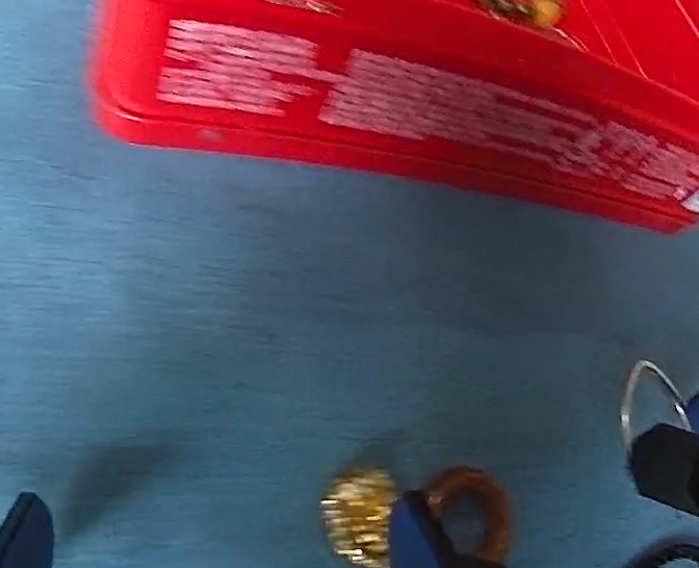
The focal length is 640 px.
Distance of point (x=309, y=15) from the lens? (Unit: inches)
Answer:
5.2in
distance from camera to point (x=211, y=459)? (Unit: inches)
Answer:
5.2in
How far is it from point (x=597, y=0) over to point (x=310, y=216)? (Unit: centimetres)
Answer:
24.0cm
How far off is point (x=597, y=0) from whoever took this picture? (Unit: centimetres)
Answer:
30.4cm
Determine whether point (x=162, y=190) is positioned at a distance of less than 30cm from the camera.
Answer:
Yes
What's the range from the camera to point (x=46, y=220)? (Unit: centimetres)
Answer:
14.2cm
